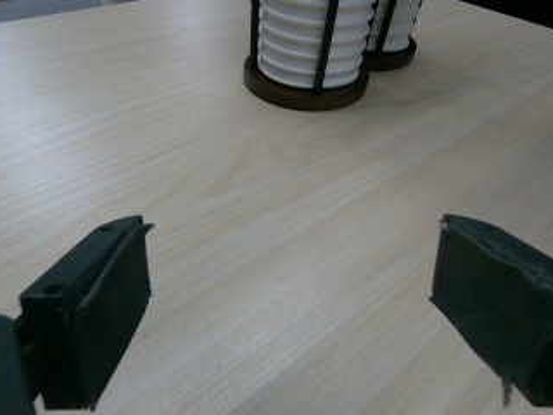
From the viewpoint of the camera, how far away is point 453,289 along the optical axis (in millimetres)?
92

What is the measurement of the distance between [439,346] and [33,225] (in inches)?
7.99

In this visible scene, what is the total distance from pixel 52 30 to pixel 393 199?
0.375 metres

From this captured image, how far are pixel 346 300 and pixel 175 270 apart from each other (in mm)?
82

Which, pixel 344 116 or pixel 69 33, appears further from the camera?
pixel 69 33

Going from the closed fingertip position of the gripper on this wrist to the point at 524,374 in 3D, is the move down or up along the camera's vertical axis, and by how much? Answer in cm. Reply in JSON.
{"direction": "down", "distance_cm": 2.4}

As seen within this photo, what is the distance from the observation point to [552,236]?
0.717ft

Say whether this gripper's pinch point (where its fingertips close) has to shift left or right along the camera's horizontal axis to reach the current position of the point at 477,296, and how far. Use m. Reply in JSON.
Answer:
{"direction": "right", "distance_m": 0.039}

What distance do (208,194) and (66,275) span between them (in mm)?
152

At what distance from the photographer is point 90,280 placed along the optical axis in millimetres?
68

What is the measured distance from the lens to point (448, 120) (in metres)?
0.303

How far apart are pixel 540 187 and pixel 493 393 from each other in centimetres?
15.8

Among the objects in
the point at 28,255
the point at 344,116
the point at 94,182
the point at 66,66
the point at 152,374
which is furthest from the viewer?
the point at 66,66

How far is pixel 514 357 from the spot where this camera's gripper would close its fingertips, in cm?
6.1

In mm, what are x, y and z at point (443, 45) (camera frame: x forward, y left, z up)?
(418, -183, 178)

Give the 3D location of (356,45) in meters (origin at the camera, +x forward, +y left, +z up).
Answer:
(0.283, -0.060, 0.121)

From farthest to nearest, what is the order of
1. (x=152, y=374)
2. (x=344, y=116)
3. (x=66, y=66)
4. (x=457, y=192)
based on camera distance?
(x=66, y=66)
(x=344, y=116)
(x=457, y=192)
(x=152, y=374)

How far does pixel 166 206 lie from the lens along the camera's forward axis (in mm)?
207

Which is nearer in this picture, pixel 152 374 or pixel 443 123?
pixel 152 374

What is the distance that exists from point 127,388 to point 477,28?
0.533 metres

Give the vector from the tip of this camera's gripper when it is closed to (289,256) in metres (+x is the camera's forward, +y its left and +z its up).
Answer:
(0.076, -0.001, -0.017)

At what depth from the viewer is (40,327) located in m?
0.061

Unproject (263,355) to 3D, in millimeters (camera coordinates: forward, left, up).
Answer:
(152, 5, -60)

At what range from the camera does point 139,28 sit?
392 millimetres

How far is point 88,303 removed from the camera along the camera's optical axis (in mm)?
65

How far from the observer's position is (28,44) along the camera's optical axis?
1.124 feet

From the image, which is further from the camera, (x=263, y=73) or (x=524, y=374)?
(x=263, y=73)
